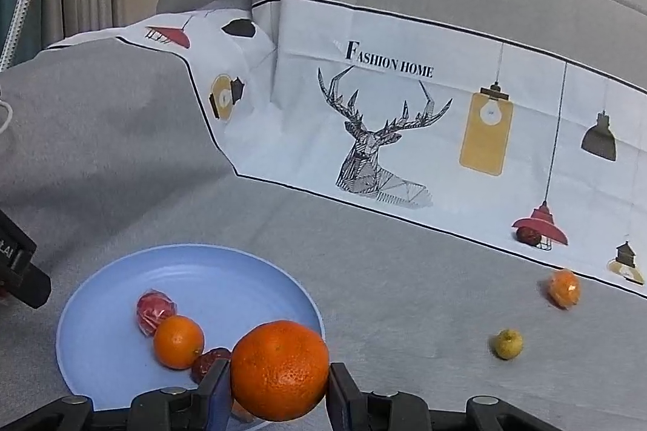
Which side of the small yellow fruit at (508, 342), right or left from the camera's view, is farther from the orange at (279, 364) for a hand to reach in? Right
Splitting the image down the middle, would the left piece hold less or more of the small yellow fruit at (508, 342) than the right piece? Less
